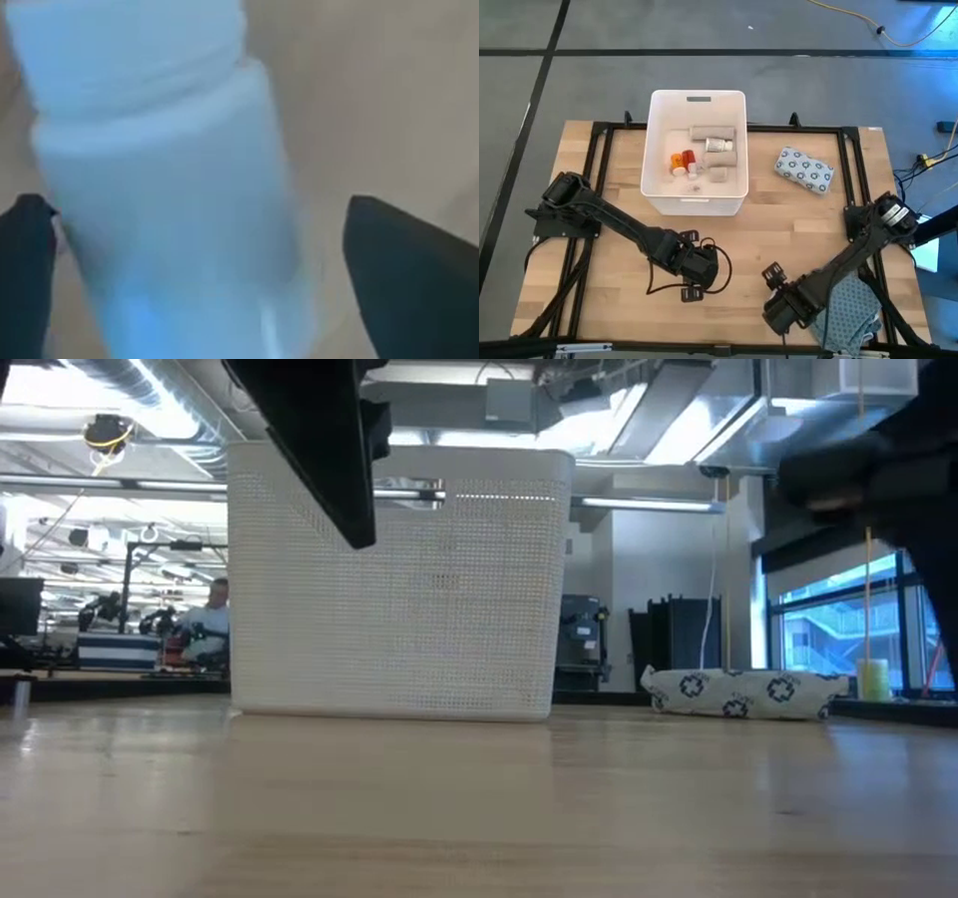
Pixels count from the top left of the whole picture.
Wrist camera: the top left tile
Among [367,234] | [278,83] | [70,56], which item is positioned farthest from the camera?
[278,83]

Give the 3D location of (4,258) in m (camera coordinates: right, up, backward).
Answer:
(-0.033, -0.011, -0.083)

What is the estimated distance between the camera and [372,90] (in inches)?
5.18

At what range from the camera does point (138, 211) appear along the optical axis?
0.086m

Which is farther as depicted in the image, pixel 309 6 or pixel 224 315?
pixel 309 6

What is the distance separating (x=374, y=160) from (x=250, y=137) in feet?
0.183

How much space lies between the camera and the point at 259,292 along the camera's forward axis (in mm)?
97

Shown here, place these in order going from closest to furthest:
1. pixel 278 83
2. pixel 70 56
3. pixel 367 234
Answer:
pixel 70 56, pixel 367 234, pixel 278 83

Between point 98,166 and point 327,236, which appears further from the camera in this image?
point 327,236

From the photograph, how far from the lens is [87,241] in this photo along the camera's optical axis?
0.299ft

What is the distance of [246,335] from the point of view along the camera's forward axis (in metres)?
0.097

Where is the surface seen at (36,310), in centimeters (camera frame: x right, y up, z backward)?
(-3.4, -2.2, -10.0)

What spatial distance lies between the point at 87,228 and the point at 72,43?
2.8cm

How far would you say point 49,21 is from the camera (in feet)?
0.255

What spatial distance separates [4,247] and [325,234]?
77mm

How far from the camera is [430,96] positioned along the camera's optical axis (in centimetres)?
13.6

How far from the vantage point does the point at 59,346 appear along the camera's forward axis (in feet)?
0.430

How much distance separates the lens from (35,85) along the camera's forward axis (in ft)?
0.277

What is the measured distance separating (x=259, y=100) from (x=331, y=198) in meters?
0.053

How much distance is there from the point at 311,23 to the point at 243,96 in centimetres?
4.2

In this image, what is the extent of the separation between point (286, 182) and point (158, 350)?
0.034 m

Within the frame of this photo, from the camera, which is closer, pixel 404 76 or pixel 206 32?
pixel 206 32

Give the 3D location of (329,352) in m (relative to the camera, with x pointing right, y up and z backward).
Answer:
(0.021, -0.041, -0.154)
